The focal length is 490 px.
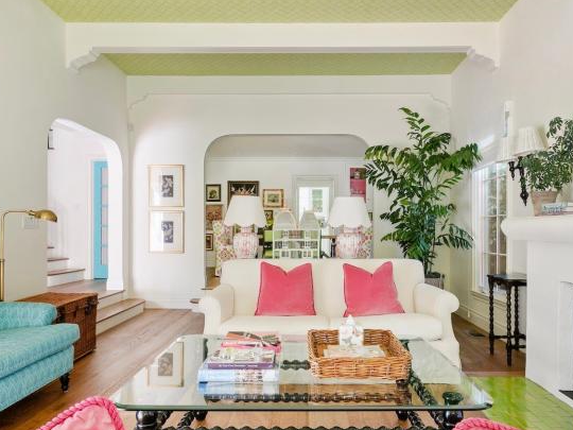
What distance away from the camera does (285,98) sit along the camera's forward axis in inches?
254

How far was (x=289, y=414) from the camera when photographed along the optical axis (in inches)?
105

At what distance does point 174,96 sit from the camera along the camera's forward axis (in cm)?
659

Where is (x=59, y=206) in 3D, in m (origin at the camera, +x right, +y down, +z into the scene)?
(-3.83, -0.13, 8.41)

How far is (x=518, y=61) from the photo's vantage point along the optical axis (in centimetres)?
417

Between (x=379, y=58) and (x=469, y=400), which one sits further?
(x=379, y=58)

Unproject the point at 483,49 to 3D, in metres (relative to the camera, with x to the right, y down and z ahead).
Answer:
(1.92, -1.60, 4.70)

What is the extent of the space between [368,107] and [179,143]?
8.37 ft

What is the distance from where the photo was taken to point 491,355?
3.93m

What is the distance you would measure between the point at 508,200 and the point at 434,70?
7.98 ft

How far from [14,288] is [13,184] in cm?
85

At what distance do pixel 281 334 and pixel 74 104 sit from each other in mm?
3459

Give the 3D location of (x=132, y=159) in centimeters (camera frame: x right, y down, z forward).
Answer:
(-206, -73, 662)

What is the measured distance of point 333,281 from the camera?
3.77 meters

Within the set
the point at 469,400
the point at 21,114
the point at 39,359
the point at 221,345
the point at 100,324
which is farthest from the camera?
the point at 100,324

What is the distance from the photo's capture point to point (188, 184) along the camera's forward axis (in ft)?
21.5

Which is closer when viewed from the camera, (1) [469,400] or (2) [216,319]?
(1) [469,400]

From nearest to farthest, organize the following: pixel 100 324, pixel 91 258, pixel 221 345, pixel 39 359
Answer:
pixel 221 345, pixel 39 359, pixel 100 324, pixel 91 258

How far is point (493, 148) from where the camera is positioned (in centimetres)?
472

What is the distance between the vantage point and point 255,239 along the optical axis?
492 centimetres

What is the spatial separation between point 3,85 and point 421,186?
13.5ft

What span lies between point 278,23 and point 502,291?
11.0 feet
